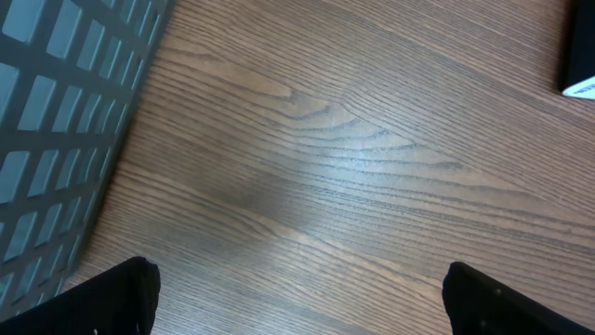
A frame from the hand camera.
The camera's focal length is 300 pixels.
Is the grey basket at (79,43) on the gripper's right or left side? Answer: Left
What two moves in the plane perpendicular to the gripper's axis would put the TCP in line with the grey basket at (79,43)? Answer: 10.9 cm to the left, 6.3 cm up
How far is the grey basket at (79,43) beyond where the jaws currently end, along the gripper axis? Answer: 9.1 cm
